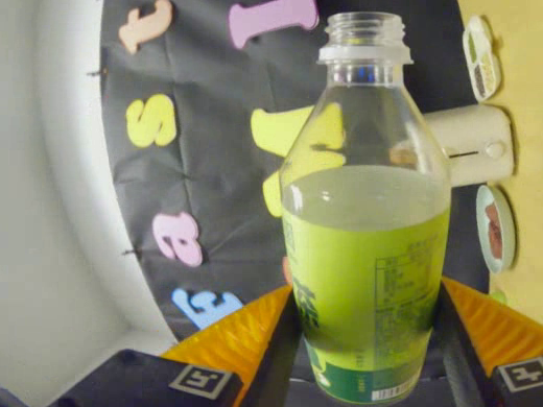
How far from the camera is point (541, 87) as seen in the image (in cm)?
33.3

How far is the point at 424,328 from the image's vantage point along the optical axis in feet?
0.376

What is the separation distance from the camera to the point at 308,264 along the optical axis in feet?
0.359

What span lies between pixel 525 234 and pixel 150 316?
5.463ft

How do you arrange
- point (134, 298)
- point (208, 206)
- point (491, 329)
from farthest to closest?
point (134, 298), point (208, 206), point (491, 329)

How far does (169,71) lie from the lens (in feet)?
3.364

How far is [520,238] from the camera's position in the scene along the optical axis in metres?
0.527

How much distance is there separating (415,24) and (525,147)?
0.466 meters

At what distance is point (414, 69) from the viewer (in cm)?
70.0

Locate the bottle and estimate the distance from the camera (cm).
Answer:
(366, 223), 9.3 cm

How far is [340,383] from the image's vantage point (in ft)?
0.417

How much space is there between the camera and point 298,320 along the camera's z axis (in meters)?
0.136

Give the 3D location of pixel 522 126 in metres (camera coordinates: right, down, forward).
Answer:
(0.426, -0.140, 0.446)

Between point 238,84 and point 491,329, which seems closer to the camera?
point 491,329

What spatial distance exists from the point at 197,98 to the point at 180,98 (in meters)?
0.076

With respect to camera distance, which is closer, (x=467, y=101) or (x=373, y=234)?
(x=373, y=234)

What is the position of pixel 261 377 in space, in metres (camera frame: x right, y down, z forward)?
(-0.008, 0.060, 0.088)

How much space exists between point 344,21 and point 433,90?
75.0cm
